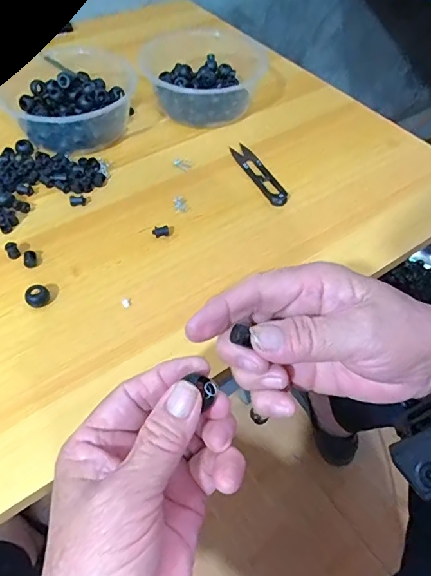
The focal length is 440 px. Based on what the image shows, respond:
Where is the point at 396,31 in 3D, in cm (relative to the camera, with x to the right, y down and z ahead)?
(41.5, -58.6, 101.5)

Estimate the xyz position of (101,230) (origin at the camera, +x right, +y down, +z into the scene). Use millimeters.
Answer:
(-101, -50, 391)

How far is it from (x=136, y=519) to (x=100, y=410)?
0.06 meters

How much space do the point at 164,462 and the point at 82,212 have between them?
0.930ft

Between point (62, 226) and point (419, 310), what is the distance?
0.30 m

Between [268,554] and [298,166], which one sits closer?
[298,166]

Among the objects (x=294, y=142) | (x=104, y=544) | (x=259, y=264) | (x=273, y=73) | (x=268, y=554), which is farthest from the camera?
(x=268, y=554)

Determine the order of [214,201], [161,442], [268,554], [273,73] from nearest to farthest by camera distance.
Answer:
[161,442]
[214,201]
[273,73]
[268,554]

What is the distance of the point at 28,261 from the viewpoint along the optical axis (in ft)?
1.18

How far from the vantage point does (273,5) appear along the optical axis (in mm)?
769

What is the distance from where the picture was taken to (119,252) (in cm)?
37.7

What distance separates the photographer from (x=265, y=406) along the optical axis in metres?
0.22

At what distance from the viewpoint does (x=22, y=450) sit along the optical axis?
0.912 ft

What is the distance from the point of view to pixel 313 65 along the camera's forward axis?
0.92 metres

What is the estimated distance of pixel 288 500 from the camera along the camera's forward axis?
2.281 ft

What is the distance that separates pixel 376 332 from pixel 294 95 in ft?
1.38

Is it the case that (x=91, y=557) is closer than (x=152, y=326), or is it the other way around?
(x=91, y=557)

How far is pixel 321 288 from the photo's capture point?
0.21 m

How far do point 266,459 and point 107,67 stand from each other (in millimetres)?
614

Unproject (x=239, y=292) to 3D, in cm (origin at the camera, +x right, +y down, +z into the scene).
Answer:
(1.1, 0.2, 20.9)

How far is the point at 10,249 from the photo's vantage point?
0.36 metres

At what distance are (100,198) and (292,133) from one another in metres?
0.22

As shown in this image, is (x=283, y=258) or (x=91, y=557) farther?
(x=283, y=258)
